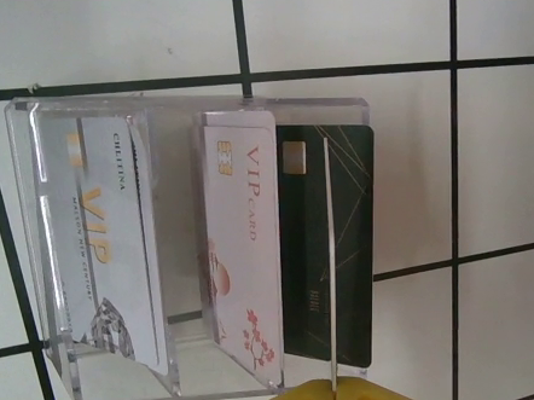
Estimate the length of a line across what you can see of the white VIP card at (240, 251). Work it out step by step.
Real size ≈ 9.1 cm
Opposite edges: (235, 113), (245, 369)
Size in pixels = √((245 - 235)² + (369 - 113)²) = 256 px
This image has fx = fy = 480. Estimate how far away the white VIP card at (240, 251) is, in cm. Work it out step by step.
Depth = focal length · real size / size in pixels = 480 · 9.1 / 256 = 17.1 cm
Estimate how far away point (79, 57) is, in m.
0.18
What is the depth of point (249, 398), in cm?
23.2
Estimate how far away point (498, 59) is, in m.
0.23
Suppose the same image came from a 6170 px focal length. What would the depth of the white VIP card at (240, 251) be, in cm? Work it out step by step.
Depth = focal length · real size / size in pixels = 6170 · 9.1 / 256 = 219.3 cm
